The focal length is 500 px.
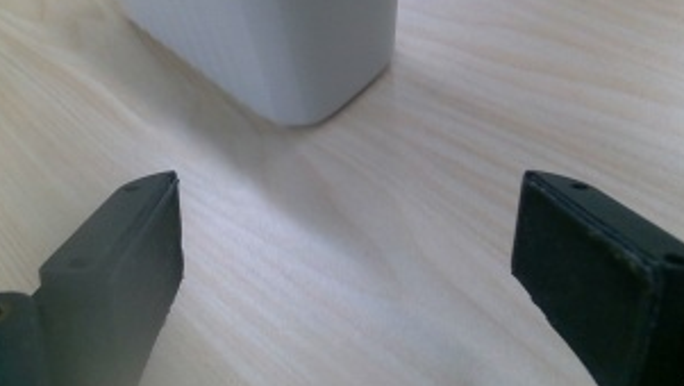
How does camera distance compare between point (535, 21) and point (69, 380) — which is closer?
point (69, 380)

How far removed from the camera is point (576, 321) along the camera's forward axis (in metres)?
0.085

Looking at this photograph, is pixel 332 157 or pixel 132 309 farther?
pixel 332 157

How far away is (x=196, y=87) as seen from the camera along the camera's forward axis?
0.718ft

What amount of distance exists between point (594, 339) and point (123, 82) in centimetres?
21.6

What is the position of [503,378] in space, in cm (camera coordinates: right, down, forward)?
(4.7, 5.4, 15.0)

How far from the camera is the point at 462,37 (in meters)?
0.223

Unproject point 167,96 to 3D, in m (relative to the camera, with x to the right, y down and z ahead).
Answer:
(-0.080, -0.044, 0.217)

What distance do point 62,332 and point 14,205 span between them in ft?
0.527

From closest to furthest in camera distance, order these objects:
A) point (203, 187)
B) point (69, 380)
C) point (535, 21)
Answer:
point (69, 380), point (203, 187), point (535, 21)

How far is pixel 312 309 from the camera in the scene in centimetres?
16.3

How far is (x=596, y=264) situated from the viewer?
3.10 inches

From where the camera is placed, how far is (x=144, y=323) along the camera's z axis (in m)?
0.078

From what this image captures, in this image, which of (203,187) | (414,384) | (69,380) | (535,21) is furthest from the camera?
(535,21)

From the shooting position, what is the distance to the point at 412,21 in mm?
232

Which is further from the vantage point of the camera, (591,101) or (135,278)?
(591,101)

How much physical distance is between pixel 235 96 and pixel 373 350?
0.381 feet

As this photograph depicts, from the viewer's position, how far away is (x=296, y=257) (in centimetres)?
17.3

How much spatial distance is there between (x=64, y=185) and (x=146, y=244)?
0.475 ft

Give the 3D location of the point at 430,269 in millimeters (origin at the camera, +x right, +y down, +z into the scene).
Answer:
(29, 25, 169)

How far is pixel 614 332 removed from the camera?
0.250 ft

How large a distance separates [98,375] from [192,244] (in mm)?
113
